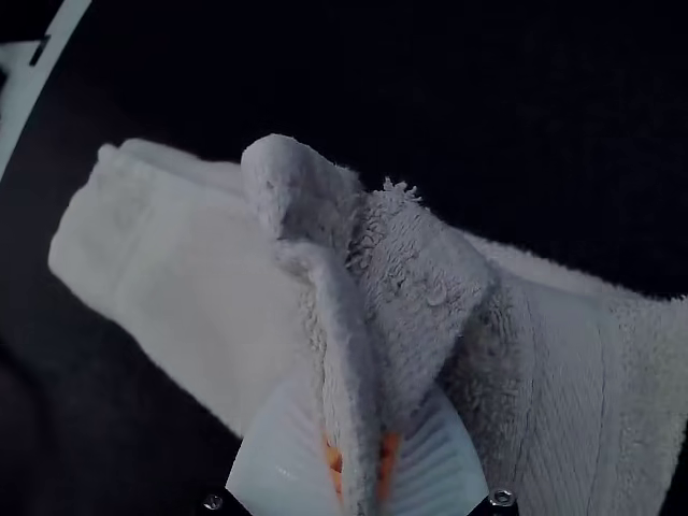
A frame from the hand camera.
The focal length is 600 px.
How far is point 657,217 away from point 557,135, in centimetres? 4.8 centimetres or so.
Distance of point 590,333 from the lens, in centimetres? Looks like 15.3 centimetres.
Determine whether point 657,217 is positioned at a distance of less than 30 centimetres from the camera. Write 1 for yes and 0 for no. 1
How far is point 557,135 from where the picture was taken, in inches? Roughly 7.5 inches.
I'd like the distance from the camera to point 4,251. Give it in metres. 0.461 metres from the camera.
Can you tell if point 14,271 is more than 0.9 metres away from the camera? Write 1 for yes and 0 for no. 0
